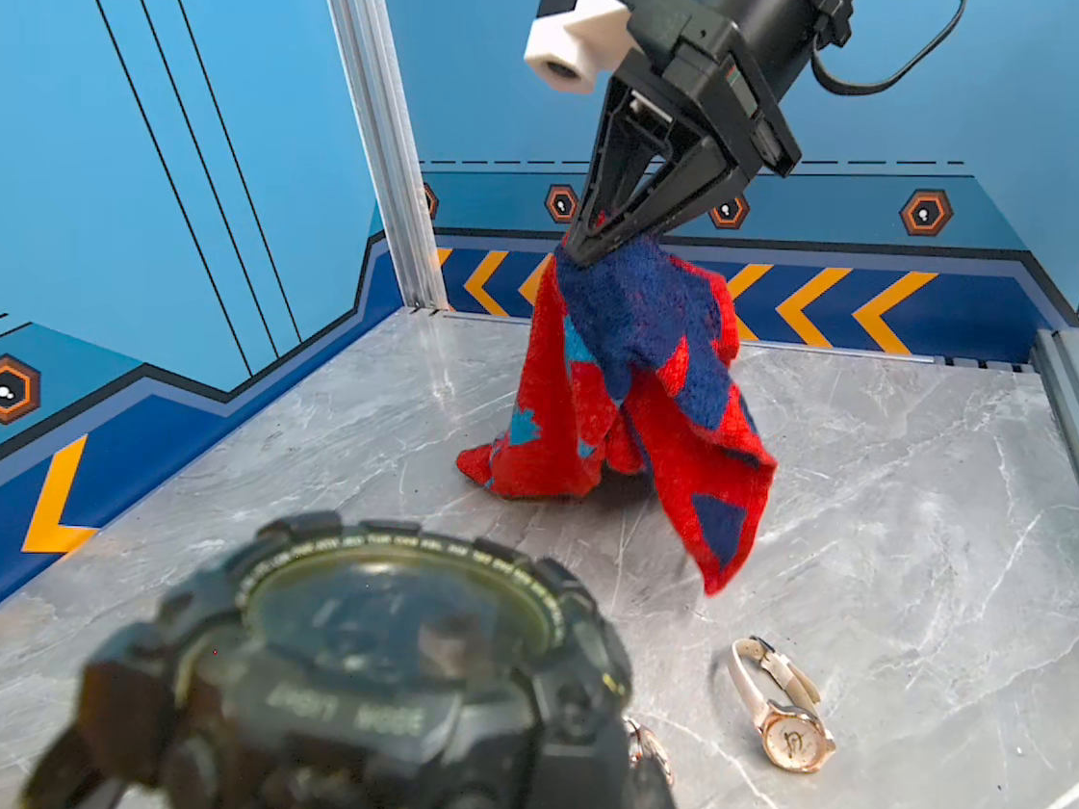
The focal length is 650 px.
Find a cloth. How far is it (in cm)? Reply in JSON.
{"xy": [626, 403], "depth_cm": 36.0}
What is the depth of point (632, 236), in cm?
31.1
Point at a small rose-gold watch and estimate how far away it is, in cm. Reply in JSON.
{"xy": [799, 743], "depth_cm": 31.4}
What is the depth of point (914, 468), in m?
0.498
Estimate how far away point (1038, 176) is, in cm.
59.4
